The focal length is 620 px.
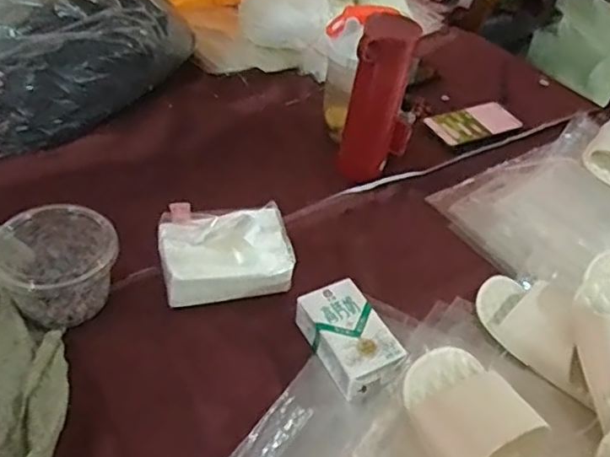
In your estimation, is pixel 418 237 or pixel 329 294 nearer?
pixel 329 294

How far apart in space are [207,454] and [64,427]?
0.393ft

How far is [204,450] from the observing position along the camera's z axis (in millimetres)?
521

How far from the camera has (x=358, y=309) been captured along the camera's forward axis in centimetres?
61.6

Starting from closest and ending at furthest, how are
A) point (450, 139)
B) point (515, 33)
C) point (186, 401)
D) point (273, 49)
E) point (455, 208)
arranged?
point (186, 401), point (455, 208), point (450, 139), point (273, 49), point (515, 33)

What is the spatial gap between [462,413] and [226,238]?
0.276 metres

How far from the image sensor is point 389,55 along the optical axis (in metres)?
0.695

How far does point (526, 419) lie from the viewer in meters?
0.503

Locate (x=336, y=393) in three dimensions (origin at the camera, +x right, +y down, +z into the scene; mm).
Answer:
(30, 156, 585)

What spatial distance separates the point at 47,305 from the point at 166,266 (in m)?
0.115

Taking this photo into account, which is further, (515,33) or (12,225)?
(515,33)

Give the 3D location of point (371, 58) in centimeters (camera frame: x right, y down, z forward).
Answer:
(7.5, -19.2, 69.6)

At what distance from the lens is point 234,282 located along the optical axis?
2.081ft

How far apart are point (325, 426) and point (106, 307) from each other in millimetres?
248

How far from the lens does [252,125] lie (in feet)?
2.848

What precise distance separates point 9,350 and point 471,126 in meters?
0.675

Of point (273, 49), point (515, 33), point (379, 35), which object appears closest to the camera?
point (379, 35)

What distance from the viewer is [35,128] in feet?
2.470

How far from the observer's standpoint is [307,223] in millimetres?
732

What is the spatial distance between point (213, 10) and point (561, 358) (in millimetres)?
821

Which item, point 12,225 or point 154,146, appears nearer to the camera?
point 12,225

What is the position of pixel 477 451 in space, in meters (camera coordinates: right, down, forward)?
(0.139, 0.180, 0.499)

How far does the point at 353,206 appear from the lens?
76.7cm
